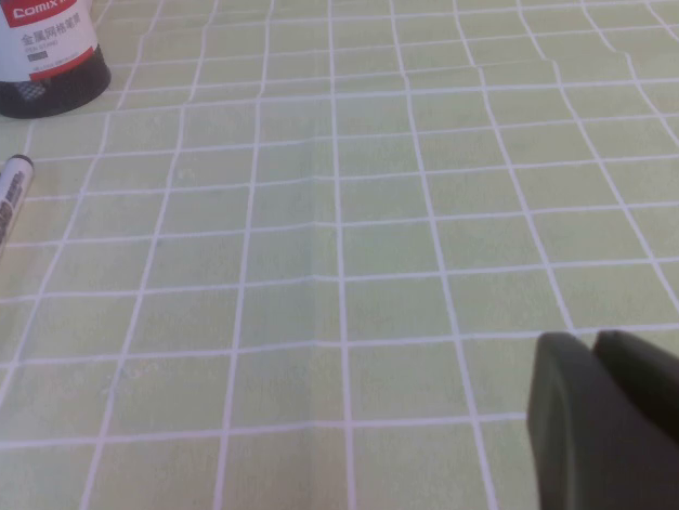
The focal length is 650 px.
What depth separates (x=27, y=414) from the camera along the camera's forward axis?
0.860ft

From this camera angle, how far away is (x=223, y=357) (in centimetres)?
27.7

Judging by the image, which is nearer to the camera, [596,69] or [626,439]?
[626,439]

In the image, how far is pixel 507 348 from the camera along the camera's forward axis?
272mm

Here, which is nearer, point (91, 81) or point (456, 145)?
point (456, 145)

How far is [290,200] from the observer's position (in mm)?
352

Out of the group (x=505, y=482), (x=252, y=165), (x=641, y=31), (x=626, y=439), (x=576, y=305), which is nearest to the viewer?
(x=626, y=439)

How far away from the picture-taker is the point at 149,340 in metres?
0.287

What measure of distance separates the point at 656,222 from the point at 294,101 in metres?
0.228

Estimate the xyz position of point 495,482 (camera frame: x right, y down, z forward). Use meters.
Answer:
(0.054, 0.079, 0.229)

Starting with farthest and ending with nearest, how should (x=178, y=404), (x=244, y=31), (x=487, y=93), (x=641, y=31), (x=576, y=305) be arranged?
(x=244, y=31)
(x=641, y=31)
(x=487, y=93)
(x=576, y=305)
(x=178, y=404)

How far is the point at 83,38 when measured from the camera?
1.404 feet

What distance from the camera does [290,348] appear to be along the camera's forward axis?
27.8 centimetres

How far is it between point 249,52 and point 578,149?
247 millimetres

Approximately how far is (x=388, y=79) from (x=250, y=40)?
123 mm

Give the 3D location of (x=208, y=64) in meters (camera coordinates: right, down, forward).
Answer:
(-0.094, -0.137, 0.474)

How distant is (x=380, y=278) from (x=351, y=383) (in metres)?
0.060

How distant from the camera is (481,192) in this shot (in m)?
0.347

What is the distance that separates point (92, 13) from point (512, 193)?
404 mm

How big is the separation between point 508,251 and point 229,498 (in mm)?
169

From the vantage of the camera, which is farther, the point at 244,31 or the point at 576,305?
the point at 244,31

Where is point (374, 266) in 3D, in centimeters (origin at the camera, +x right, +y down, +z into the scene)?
(1.7, 0.6, 31.1)

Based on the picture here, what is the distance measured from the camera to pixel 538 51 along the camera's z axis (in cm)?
45.6
